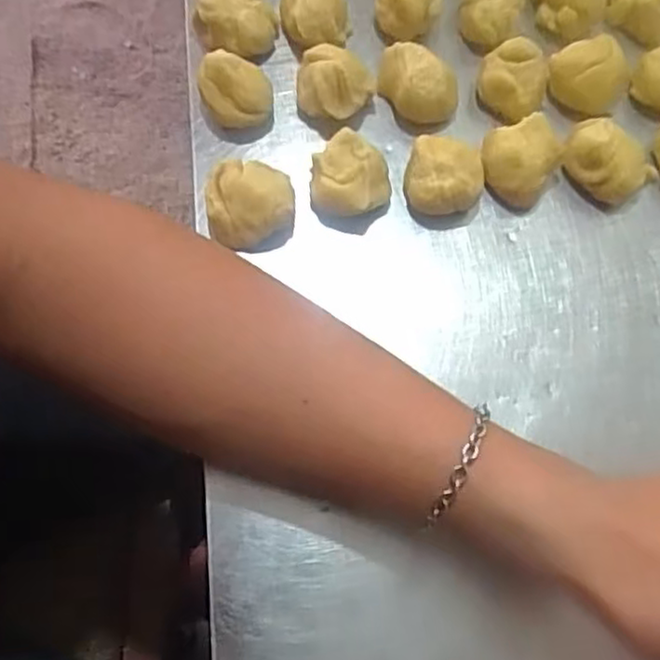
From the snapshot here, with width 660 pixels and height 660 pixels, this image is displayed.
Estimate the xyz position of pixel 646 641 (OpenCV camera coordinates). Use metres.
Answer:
(0.105, 0.103, 0.229)

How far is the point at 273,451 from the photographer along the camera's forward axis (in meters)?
0.283

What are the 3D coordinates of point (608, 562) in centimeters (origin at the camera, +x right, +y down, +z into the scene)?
(9.7, 8.1, 24.1)

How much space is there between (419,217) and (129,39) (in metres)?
1.141

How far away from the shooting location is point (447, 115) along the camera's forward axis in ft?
1.265

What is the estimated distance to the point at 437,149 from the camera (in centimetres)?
36.0

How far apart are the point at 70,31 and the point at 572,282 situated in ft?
4.066

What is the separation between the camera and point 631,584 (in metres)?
0.235

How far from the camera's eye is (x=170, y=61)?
1.319 m

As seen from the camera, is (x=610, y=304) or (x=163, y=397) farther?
(x=610, y=304)

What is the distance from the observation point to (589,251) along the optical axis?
1.245 feet

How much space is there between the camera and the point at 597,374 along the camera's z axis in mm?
355

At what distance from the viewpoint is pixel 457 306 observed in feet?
1.198

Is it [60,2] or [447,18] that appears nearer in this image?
[447,18]

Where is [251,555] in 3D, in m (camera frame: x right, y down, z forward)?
(-0.035, 0.101, 0.316)

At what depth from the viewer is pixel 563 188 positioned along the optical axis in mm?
390

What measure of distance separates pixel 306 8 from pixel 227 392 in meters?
0.224

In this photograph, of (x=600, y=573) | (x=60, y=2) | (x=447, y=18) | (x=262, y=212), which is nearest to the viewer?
(x=600, y=573)

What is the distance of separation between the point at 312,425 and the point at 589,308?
0.178m

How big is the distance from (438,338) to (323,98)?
140 mm

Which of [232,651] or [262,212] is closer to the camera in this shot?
[232,651]

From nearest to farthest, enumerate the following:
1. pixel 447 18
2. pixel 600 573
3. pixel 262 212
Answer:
pixel 600 573, pixel 262 212, pixel 447 18

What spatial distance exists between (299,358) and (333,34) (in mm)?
208
